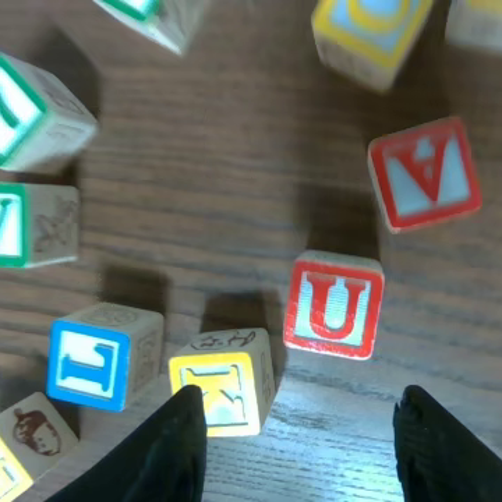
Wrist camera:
fingertips to the yellow block at <216, 371> along approach axis - 5.1 centimetres
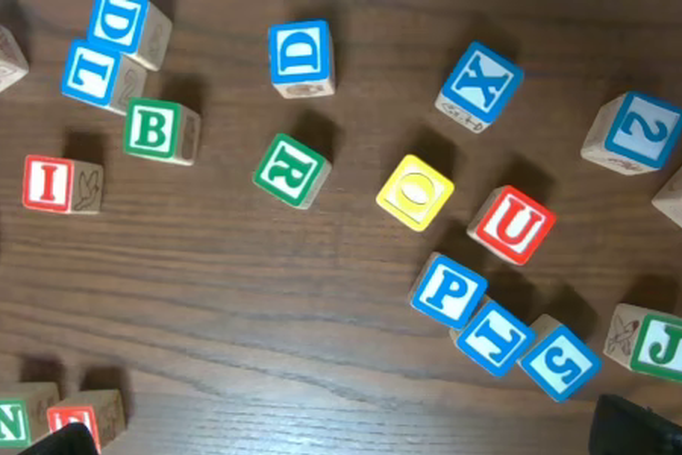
fingertips to the yellow block at <417, 190> along approach axis - 17.2 centimetres
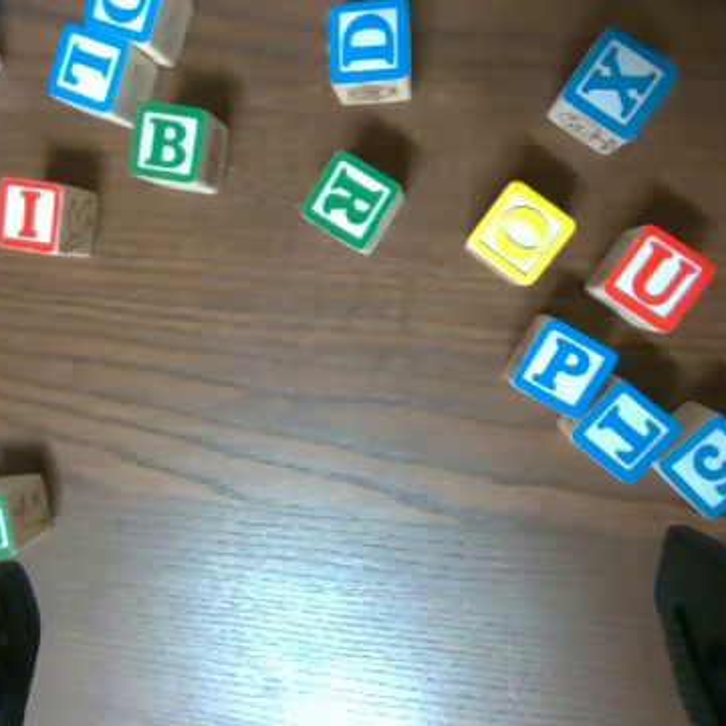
fingertips to the yellow block at <525, 228> along approach axis - 17.3 centimetres
